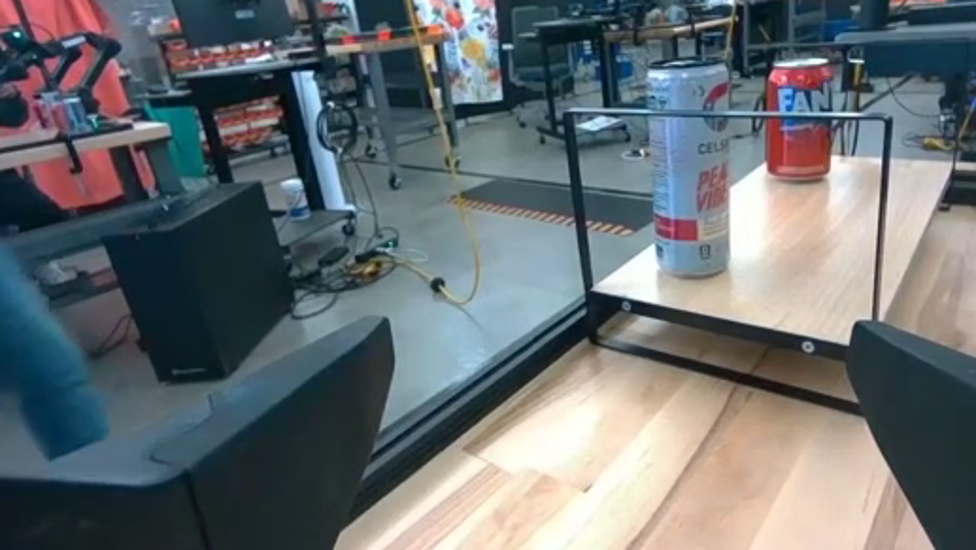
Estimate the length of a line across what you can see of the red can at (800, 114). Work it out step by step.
True size ≈ 12.5 cm
Endpoints: (800, 59), (800, 178)
Size in pixels = 178 − 59 = 119 px
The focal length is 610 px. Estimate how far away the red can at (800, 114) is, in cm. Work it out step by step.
Distance from the camera = focal length × true size ÷ size in pixels = 610 × 12.5 ÷ 119 = 64.1 cm
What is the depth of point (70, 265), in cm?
266.9
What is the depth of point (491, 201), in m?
3.937
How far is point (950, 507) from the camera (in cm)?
8.3
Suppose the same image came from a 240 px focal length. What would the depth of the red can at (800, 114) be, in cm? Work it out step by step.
Distance from the camera = focal length × true size ÷ size in pixels = 240 × 12.5 ÷ 119 = 25.2 cm
